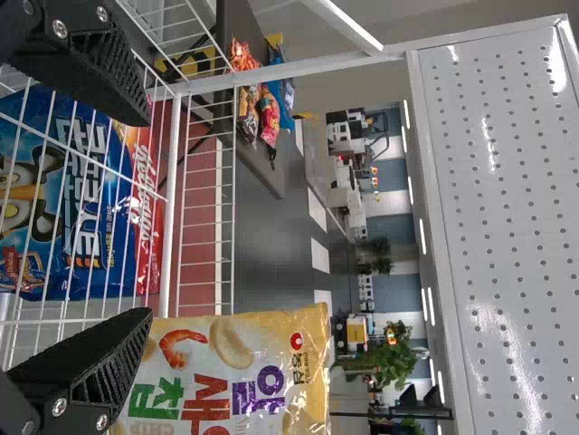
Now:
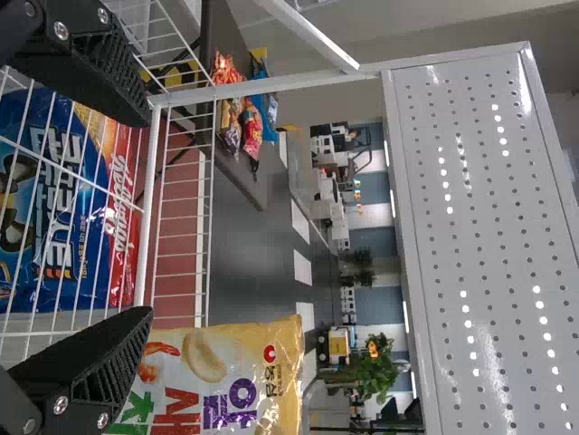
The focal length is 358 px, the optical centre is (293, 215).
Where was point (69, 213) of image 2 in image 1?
[96, 203]
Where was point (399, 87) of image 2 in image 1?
[425, 68]
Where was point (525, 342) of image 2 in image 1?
[560, 330]
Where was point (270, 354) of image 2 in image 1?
[297, 342]
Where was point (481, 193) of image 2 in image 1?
[513, 177]
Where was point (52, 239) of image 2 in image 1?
[81, 229]
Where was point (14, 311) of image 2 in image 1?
[48, 299]
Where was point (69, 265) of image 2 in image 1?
[97, 254]
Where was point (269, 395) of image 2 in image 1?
[296, 382]
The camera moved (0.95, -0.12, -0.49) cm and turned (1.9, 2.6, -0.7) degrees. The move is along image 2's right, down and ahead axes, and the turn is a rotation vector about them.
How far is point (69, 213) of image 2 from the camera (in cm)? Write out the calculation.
Same point in image 1: (96, 203)
Lens distortion: small
Corrected for the turn = (96, 203) rotated by (-1.9, -2.6, 0.7) degrees = (75, 212)
Parallax in x = 75 - 69 = 6 px, too small to triangulate
Estimated depth: about 41.7 cm
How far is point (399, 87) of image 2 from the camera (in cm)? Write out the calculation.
Same point in image 1: (425, 68)
Lens distortion: small
Corrected for the turn = (425, 68) rotated by (-1.9, -2.6, 0.7) degrees = (407, 85)
Parallax in x = 407 - 399 = 8 px, too small to triangulate
Estimated depth: about 47.6 cm
